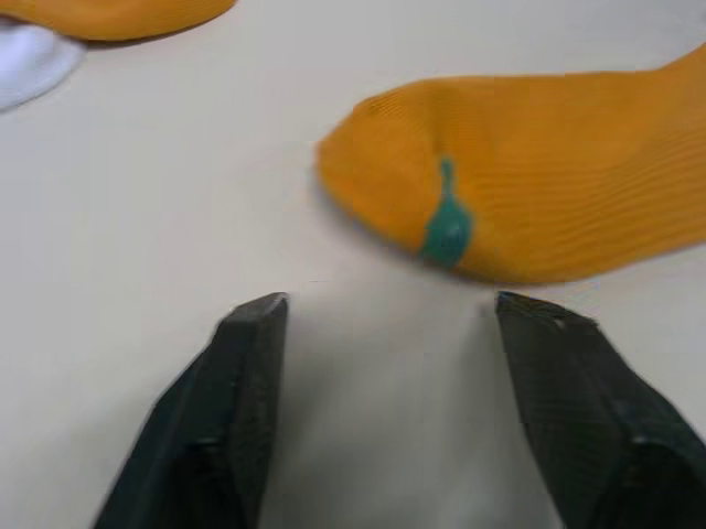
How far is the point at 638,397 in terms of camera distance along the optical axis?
2.40 inches

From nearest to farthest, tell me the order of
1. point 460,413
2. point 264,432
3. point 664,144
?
point 264,432, point 460,413, point 664,144

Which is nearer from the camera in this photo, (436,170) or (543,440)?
(543,440)

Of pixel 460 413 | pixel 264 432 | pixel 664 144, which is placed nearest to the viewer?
pixel 264 432

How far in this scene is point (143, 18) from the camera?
0.159 meters

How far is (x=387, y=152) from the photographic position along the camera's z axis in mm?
102

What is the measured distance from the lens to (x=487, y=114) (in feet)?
0.421

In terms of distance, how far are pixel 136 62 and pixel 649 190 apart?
17.4 centimetres

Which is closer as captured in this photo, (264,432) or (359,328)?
(264,432)

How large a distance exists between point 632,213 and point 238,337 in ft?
0.341

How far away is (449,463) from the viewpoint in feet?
0.284

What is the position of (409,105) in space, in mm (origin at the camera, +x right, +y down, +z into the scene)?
(15, -42, 114)

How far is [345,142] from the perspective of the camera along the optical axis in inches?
3.97

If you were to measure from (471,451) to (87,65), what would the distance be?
6.88 inches

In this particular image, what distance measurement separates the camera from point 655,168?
0.397ft

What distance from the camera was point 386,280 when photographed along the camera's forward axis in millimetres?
106

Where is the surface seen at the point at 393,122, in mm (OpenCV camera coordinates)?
(10, -35, 106)

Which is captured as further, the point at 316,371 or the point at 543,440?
the point at 316,371

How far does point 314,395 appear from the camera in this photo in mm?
92

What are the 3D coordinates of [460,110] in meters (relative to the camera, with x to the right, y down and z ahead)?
(0.030, -0.044, 0.123)

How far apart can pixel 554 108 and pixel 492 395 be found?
96 millimetres
